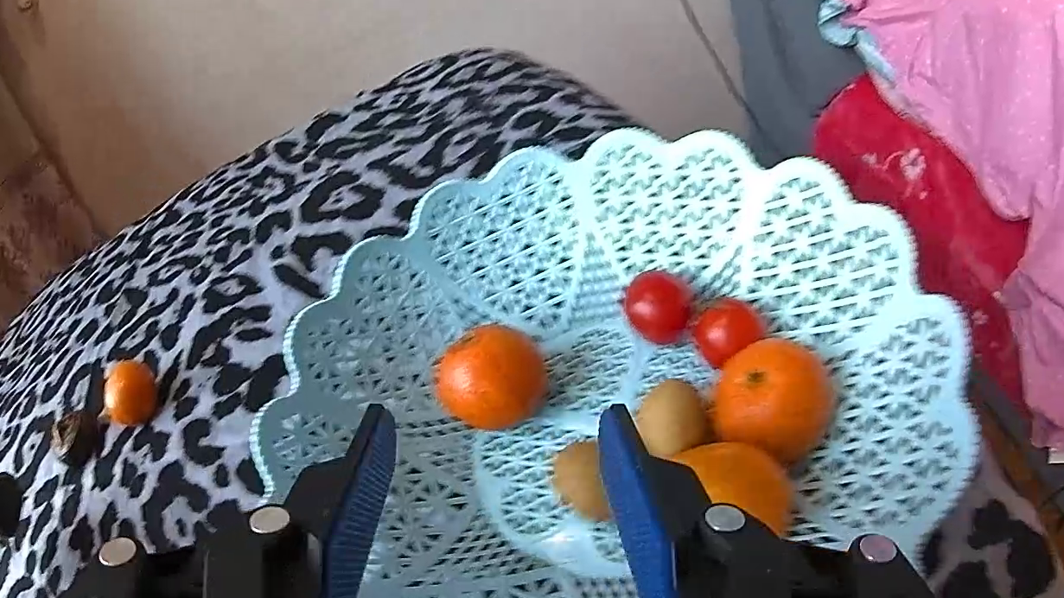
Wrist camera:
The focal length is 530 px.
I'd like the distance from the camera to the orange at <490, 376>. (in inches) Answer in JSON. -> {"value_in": 6.9}
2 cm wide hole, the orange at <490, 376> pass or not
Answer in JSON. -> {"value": false}
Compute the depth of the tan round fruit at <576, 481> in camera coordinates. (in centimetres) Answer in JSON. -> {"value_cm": 14.8}
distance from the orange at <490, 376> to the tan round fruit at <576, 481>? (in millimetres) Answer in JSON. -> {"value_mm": 47}
